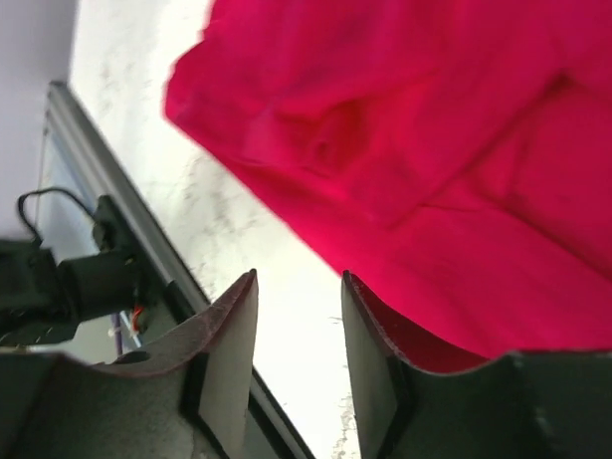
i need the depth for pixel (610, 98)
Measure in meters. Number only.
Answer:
0.130
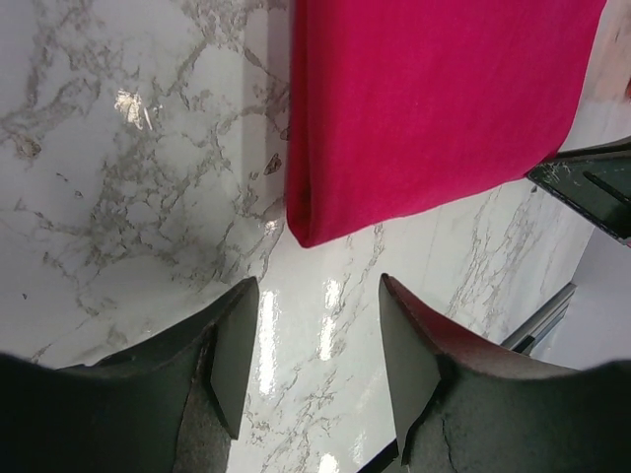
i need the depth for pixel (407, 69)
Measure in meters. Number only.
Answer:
0.143
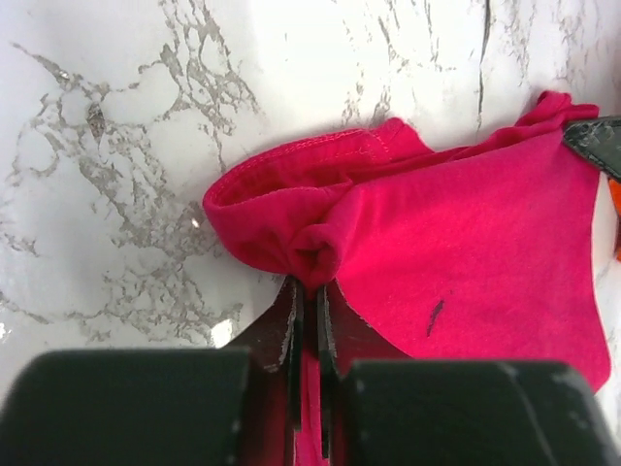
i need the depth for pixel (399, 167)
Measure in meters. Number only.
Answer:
0.169
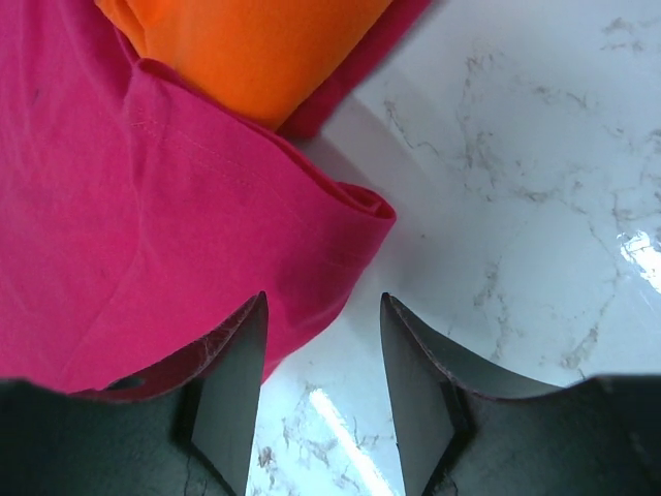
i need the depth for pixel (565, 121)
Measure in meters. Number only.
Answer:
0.123
